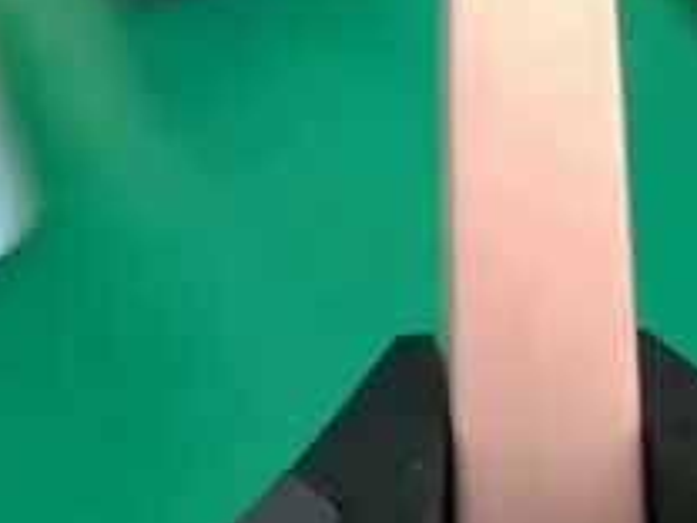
[request] distance from the smooth tan-orange bar block at (537, 239) to the surface at (82, 330)? [millimetres] Answer in JSON.
[reply] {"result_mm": 325}
[request] What's the distance from my viewpoint to the smooth tan-orange bar block at (537, 239)? [millimetres] Answer in JSON.
[reply] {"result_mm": 90}
[request] Estimate the camera's range to the surface at (504, 28). [millimetres] Answer in JSON.
[reply] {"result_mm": 95}
[request] is the camera less than 700 mm away from the surface at (85, 343)
Answer in JSON.
[reply] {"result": true}
[request] Quick one: depth of the surface at (48, 330)? [millimetres] Answer in JSON.
[reply] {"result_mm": 396}
